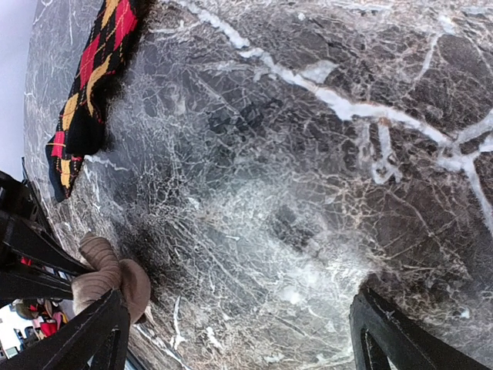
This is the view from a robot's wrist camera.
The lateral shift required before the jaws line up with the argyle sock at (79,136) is 5 in left.
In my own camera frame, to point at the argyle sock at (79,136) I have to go up.
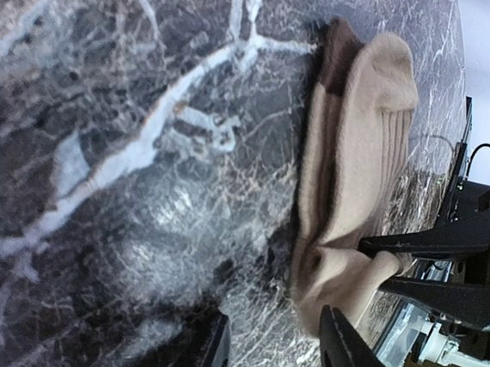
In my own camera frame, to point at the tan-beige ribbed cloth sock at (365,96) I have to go up.
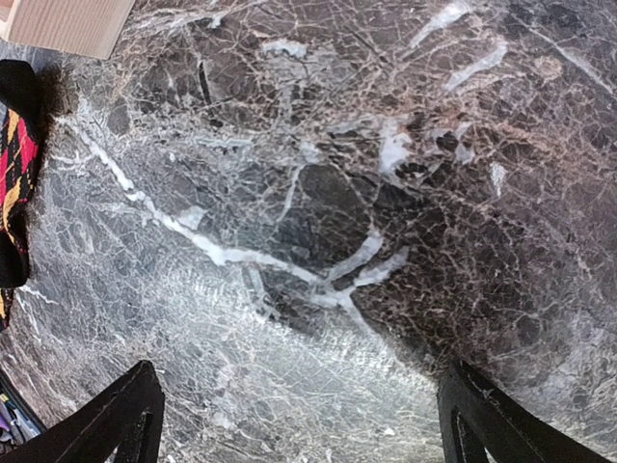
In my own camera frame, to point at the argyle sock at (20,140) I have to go up.
